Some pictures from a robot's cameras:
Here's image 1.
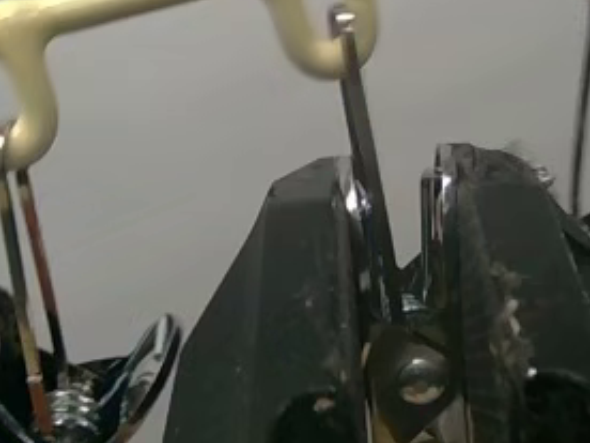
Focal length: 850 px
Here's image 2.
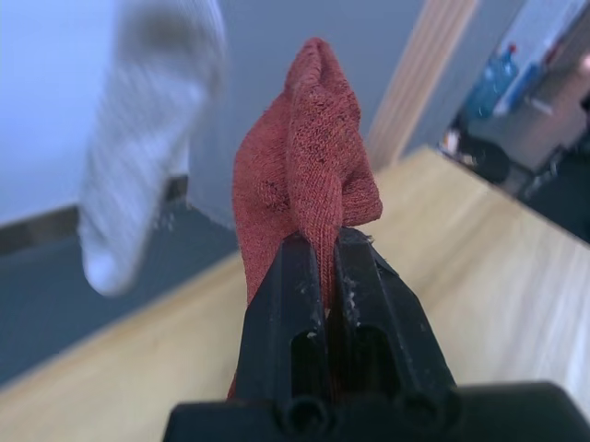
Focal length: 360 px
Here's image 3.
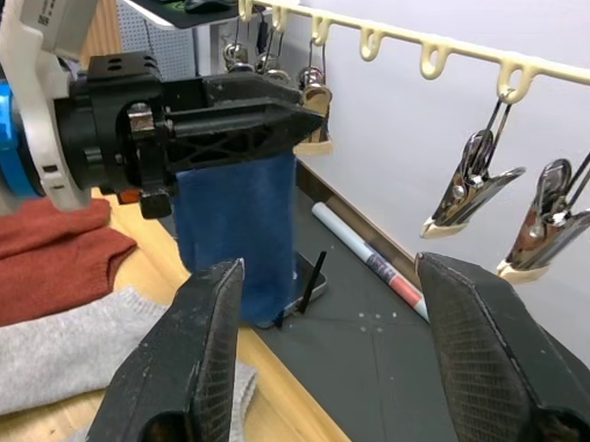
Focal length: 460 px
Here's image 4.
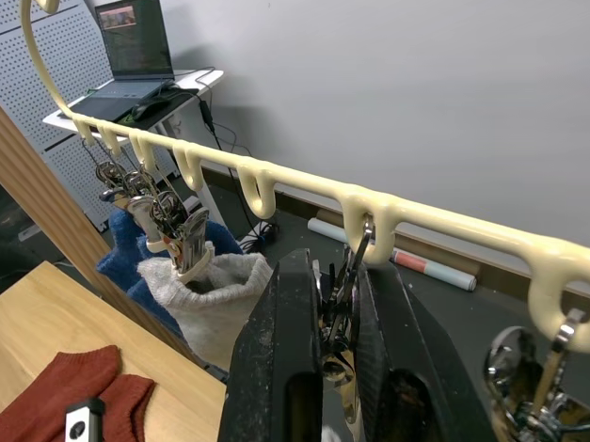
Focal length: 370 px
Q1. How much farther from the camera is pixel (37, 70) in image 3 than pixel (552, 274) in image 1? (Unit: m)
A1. 0.094 m

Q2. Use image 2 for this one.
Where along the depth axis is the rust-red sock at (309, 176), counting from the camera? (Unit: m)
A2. 0.093 m

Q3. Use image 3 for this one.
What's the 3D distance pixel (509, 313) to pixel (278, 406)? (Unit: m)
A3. 0.319 m

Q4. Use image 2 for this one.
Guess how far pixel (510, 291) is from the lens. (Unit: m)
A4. 0.342 m

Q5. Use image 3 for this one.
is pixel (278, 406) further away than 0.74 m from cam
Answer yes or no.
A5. No

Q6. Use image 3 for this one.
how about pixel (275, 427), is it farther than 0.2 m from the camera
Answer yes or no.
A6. Yes

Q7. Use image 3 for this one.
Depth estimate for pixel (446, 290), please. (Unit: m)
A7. 0.089 m

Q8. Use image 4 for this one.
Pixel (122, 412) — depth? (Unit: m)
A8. 0.349 m

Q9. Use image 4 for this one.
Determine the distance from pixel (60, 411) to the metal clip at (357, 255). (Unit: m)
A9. 0.414 m

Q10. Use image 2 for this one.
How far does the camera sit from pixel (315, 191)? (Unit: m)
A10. 0.092 m

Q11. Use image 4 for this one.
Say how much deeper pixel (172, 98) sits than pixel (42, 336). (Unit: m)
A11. 0.571 m

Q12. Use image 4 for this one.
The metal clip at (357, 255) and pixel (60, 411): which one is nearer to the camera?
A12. The metal clip at (357, 255)

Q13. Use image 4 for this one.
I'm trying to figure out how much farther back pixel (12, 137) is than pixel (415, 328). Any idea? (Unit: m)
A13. 0.330 m

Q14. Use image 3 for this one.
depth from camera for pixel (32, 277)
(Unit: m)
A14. 0.417 m

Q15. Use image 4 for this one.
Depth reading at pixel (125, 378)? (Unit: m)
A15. 0.377 m

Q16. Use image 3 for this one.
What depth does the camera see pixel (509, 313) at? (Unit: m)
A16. 0.072 m

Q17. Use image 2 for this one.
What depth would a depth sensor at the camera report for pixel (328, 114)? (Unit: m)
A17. 0.103 m

